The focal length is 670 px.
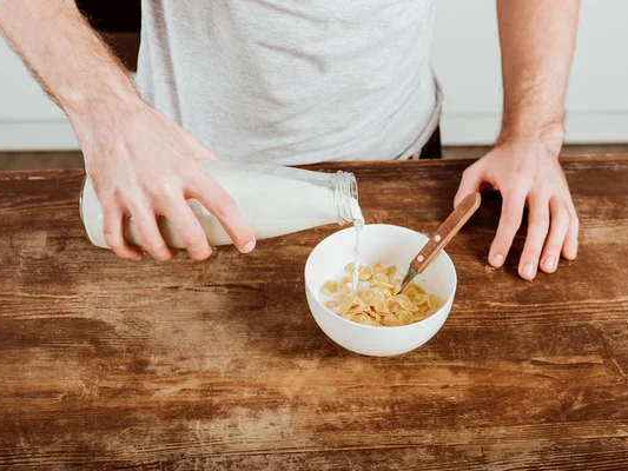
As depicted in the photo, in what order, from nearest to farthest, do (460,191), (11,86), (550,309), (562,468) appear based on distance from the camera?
(562,468), (550,309), (460,191), (11,86)

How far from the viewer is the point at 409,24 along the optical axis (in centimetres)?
110

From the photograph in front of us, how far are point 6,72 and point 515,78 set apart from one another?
1.62 m

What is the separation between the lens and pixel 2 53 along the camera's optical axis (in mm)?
2029

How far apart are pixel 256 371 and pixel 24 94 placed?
5.73 ft

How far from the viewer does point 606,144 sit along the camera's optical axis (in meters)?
2.39

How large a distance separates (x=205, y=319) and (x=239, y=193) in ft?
0.57

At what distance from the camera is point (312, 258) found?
807 millimetres

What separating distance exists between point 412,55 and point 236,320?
0.61 meters

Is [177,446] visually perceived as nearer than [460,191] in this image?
Yes

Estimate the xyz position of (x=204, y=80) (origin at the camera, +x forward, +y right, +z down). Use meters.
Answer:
(1.13, -0.18, -0.26)

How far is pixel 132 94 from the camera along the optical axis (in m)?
0.79

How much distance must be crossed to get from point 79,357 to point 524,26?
860mm

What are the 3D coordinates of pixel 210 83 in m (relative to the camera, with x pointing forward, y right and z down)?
(1.13, -0.17, -0.26)

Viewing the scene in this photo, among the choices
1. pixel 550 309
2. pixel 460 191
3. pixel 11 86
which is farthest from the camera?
pixel 11 86

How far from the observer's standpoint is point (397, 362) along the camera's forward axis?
0.76 m

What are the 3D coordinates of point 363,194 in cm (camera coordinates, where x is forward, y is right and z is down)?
(98, 7, -6)

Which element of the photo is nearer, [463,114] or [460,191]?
[460,191]

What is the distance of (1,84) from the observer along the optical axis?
2.11 metres

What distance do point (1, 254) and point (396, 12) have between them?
690mm

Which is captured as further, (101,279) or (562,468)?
(101,279)

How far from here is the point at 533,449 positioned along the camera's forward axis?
0.67m

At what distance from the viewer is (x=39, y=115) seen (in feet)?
7.24
